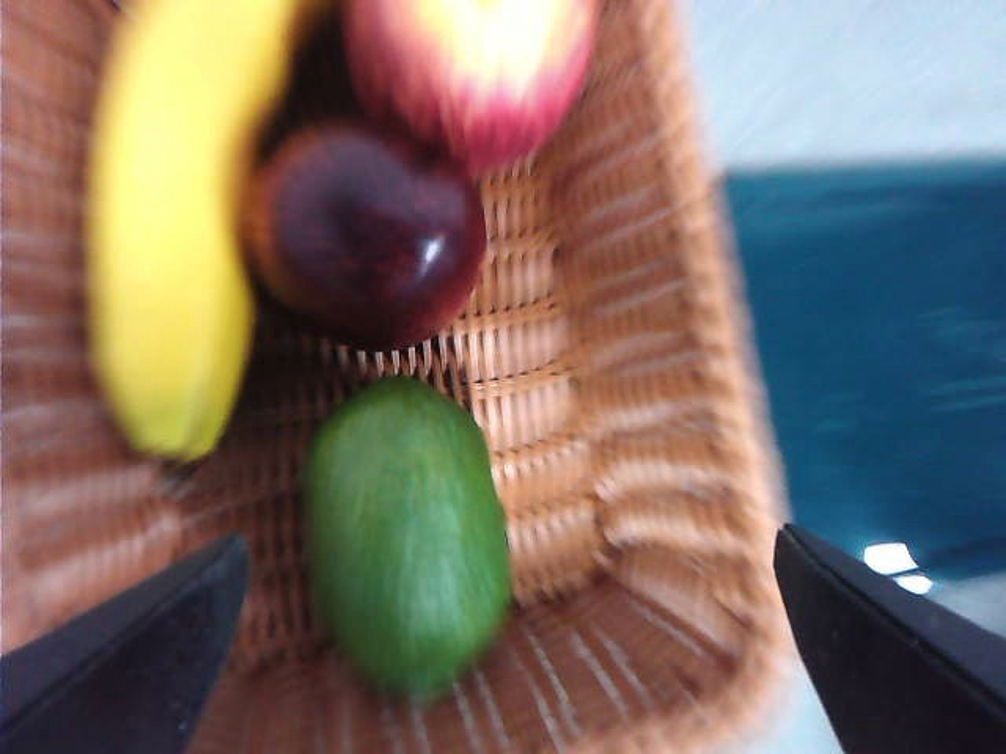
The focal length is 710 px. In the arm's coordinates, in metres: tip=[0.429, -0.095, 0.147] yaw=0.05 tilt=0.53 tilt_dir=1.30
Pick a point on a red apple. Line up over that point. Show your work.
Red apple: at (480, 74)
Where the gripper would land: (478, 529)
Error right in the picture ≈ 0.000 m
Error up in the picture ≈ 0.116 m
Picture right, in the arm's axes = (cos(yaw), sin(yaw)) = (cos(0.05), sin(0.05)) = (0.999, 0.050)
Picture up, in the arm's axes = (-sin(yaw), cos(yaw)) = (-0.050, 0.999)
Move = error right × picture right + error up × picture up = 0.000 × (0.999, 0.050) + 0.116 × (-0.050, 0.999) = (-0.006, 0.116) m
Goal = tip + move = (0.429, -0.095) + (-0.006, 0.116) = (0.423, 0.021) m
Length of the move = √((-0.006)² + 0.116²) = 0.116 m
Lined up before the move (within 0.02 m)? 0.116 ≥ 0.02, so no
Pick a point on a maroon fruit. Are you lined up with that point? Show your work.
Maroon fruit: at (368, 226)
Where the gripper would land: (478, 529)
Error right in the picture ≈ -0.028 m
Error up in the picture ≈ 0.075 m
Picture right, in the arm's axes = (cos(yaw), sin(yaw)) = (cos(0.05), sin(0.05)) = (0.999, 0.050)
Picture up, in the arm's axes = (-sin(yaw), cos(yaw)) = (-0.050, 0.999)
Move = error right × picture right + error up × picture up = -0.028 × (0.999, 0.050) + 0.075 × (-0.050, 0.999) = (-0.032, 0.074) m
Goal = tip + move = (0.429, -0.095) + (-0.032, 0.074) = (0.397, -0.021) m
Length of the move = √((-0.032)² + 0.074²) = 0.081 m
Lined up (within 0.02 m)? 0.081 ≥ 0.02, so no
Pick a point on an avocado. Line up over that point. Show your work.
Avocado: at (406, 525)
Where the gripper would land: (478, 529)
Error right in the picture ≈ -0.018 m
Error up in the picture ≈ 0.001 m
Picture right, in the arm's axes = (cos(yaw), sin(yaw)) = (cos(0.05), sin(0.05)) = (0.999, 0.050)
Picture up, in the arm's axes = (-sin(yaw), cos(yaw)) = (-0.050, 0.999)
Move = error right × picture right + error up × picture up = -0.018 × (0.999, 0.050) + 0.001 × (-0.050, 0.999) = (-0.018, 0.000) m
Goal = tip + move = (0.429, -0.095) + (-0.018, 0.000) = (0.411, -0.095) m
Length of the move = √((-0.018)² + 0.000²) = 0.018 m
Lined up before the move (within 0.02 m)? 0.018 < 0.02, so yes
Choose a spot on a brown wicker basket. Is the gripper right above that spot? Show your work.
Brown wicker basket: at (599, 362)
Where the gripper would land: (478, 529)
Error right in the picture ≈ 0.049 m
Error up in the picture ≈ 0.052 m
Picture right, in the arm's axes = (cos(yaw), sin(yaw)) = (cos(0.05), sin(0.05)) = (0.999, 0.050)
Picture up, in the arm's axes = (-sin(yaw), cos(yaw)) = (-0.050, 0.999)
Move = error right × picture right + error up × picture up = 0.049 × (0.999, 0.050) + 0.052 × (-0.050, 0.999) = (0.046, 0.054) m
Goal = tip + move = (0.429, -0.095) + (0.046, 0.054) = (0.475, -0.041) m
Length of the move = √(0.046² + 0.054²) = 0.071 m
Lined up (within 0.02 m)? 0.071 ≥ 0.02, so no
